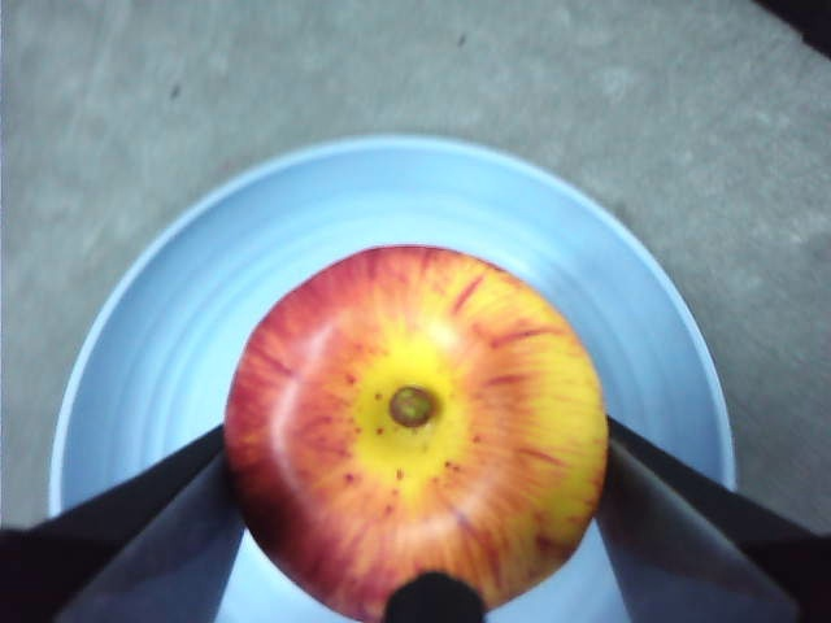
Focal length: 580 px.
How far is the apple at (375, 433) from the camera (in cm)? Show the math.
Actual size ≈ 6.5 cm
Edges: (227, 449), (602, 410)
Apparent size = √((602 − 227)² + (449 − 410)²) = 377 px
Distance from the camera = focal length × actual size / apparent size = 580 × 6.5 / 377 = 10.0 cm
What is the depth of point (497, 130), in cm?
23.7
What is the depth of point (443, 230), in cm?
22.1
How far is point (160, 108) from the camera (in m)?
0.247
